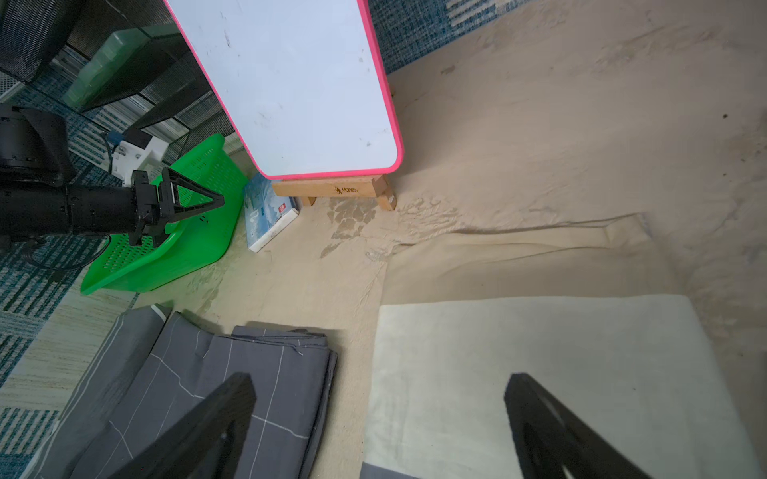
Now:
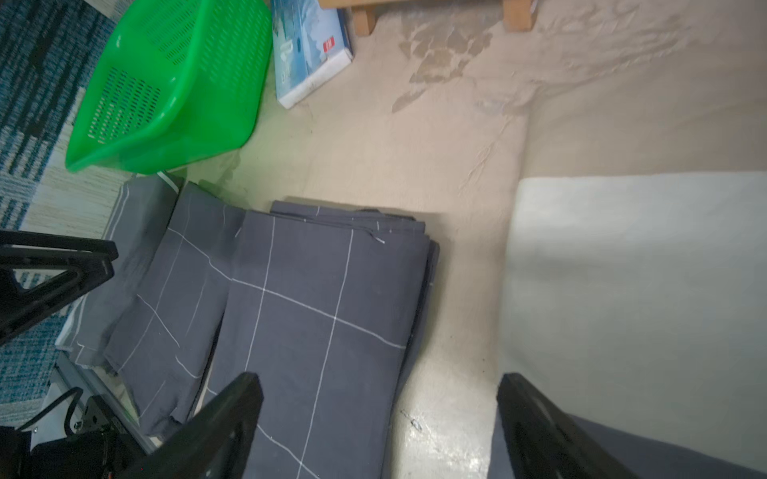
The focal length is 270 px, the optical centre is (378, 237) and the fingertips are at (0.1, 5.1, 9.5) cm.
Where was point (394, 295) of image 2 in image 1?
[304, 396]
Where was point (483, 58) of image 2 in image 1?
[371, 225]
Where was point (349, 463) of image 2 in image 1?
out of view
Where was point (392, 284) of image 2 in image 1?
[303, 386]
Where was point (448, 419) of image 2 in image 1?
out of view
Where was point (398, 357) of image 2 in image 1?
[302, 447]
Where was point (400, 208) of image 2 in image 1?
[319, 327]
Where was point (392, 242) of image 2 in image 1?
[306, 354]
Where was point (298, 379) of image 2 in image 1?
out of view
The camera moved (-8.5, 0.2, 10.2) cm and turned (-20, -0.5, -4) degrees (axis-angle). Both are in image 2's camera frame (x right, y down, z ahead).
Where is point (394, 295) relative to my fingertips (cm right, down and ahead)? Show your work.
Same point in image 1: (304, 396)
Lens distortion: small
Without the rotation = (304, 396) rotated by (20, 0.5, 4) degrees = (309, 282)
Parallax in x = 309 - 394 = -85 px
Pixels from centre = 309 - 378 = -69 px
Depth = (focal length × move right - pixels from centre × move ahead) / parallax = (270 × (-8.5) - (-69) × 10.2) / (-85) = (-2295 - (-703.8)) / (-85) = -1591.2 / (-85) = 18.7 cm
Right of the camera ≈ 1.1 cm
Down from the camera ≈ 3.8 cm
Offset = (right, down, depth) - fingertips = (1.1, 3.8, 18.7) - (0.1, 5.1, 9.5) = (1.0, -1.3, 9.2) cm
If I closed now, would that point be between the fingertips? no
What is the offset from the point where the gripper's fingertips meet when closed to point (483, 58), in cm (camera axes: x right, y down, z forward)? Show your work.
Same point in image 1: (371, 225)
Lens distortion: small
Without the rotation = (371, 225) rotated by (20, 0.5, 4) degrees = (377, 125)
Parallax in x = 377 - 483 = -106 px
Pixels from centre = 377 - 378 = -1 px
Depth = (focal length × move right - pixels from centre × move ahead) / parallax = (270 × (-8.5) - (-1) × 10.2) / (-106) = (-2295 - (-10.2)) / (-106) = -2284.8 / (-106) = 21.6 cm
Right of the camera ≈ 8.4 cm
Down from the camera ≈ -13.4 cm
Offset = (right, down, depth) - fingertips = (8.4, -13.4, 21.6) - (0.1, 5.1, 9.5) = (8.3, -18.5, 12.1) cm
If I closed now, would that point be between the fingertips? no
